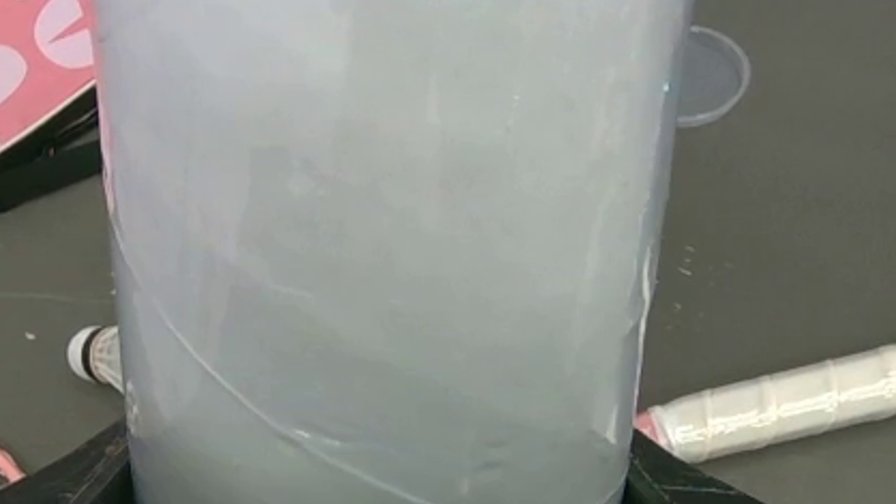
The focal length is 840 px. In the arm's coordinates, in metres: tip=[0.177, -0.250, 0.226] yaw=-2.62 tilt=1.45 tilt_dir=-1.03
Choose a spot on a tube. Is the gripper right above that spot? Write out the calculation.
Tube: at (378, 217)
Spot straight below the gripper: (372, 411)
Offset right in the image ~ 0.018 m
Offset up in the image ~ -0.021 m, after correcting for the viewing angle (in raw pixels, the point is above the landing spot)
Image right, in the arm's axes = (cos(yaw), sin(yaw)) = (cos(-2.62), sin(-2.62)) = (-0.867, -0.498)
Image up, in the arm's axes = (-sin(yaw), cos(yaw)) = (0.498, -0.867)
Move = offset right * image right + offset up * image up = 0.018 * (-0.867, -0.498) + (-0.021) * (0.498, -0.867) = (-0.026, 0.009) m
Target = tip + move = (0.177, -0.250) + (-0.026, 0.009) = (0.151, -0.241) m
Length of the move = sqrt((-0.026)**2 + 0.009**2) = 0.028 m
Lined up (within 0.02 m)? 0.028 >= 0.02, so no
